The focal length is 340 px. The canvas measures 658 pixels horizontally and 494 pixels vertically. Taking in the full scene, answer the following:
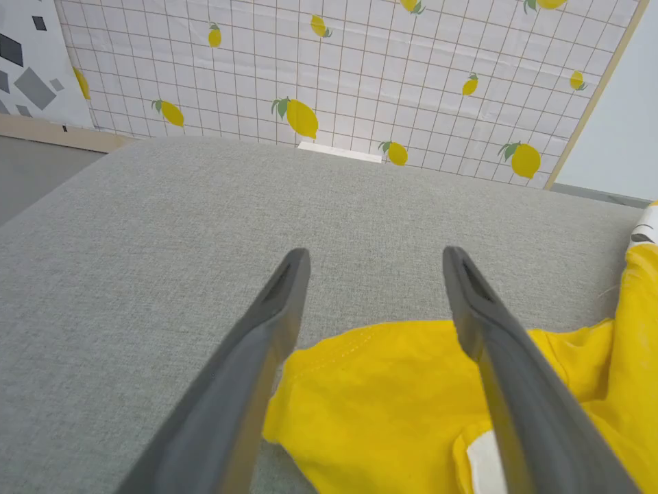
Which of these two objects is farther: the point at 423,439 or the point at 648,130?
the point at 648,130

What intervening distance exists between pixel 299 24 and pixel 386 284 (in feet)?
2.368

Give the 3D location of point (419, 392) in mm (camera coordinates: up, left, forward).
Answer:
(-70, -43, 159)

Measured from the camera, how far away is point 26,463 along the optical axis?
0.456 ft

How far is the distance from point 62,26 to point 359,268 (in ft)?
3.304

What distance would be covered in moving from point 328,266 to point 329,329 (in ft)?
0.169

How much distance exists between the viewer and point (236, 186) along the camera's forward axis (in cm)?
30.4

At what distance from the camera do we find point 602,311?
8.41 inches

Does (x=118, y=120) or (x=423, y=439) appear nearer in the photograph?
(x=423, y=439)

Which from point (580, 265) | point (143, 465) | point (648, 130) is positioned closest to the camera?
point (143, 465)

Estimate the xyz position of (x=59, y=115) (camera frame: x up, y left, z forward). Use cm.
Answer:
(35.9, 73.6, 94.8)

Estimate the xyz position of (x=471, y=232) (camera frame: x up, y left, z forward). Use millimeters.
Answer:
(13, -120, 273)

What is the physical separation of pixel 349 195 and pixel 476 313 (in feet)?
0.758

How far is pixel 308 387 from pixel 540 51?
85.3cm

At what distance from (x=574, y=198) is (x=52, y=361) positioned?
471 millimetres

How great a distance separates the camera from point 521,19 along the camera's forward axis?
25.22 inches

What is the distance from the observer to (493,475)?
140 millimetres

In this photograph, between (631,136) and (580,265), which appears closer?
(580,265)

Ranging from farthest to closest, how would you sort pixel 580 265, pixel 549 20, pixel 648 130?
pixel 648 130 > pixel 549 20 > pixel 580 265

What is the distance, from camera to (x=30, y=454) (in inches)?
5.57

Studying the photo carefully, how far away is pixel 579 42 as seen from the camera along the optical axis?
64.4 centimetres

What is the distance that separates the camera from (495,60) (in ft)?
2.287

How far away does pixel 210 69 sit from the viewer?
0.812m
